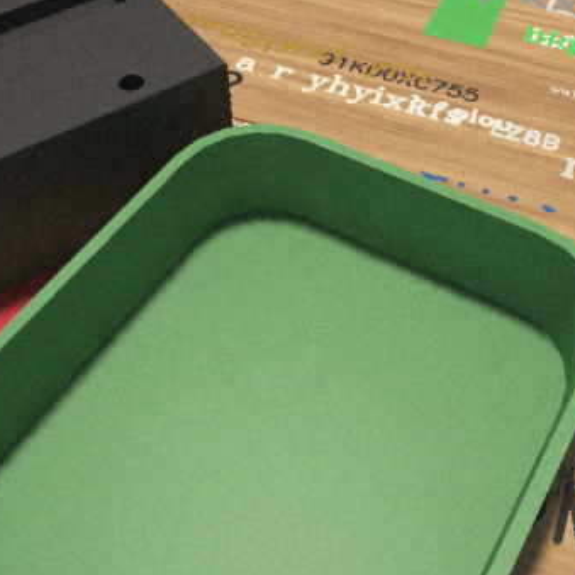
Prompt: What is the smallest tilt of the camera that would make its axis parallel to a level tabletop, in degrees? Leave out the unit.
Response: 51

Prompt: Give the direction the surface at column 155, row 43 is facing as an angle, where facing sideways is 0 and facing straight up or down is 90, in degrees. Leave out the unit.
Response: 90

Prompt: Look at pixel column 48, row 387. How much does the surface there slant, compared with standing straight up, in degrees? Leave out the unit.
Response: 1

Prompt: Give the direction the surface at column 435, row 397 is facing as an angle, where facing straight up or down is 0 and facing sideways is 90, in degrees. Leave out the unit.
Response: 0

